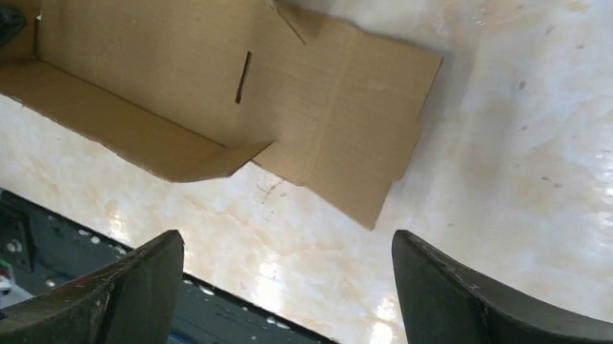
Straight-line distance, gripper fingertips to the box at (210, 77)? [inches] Just the number. -> 5.6
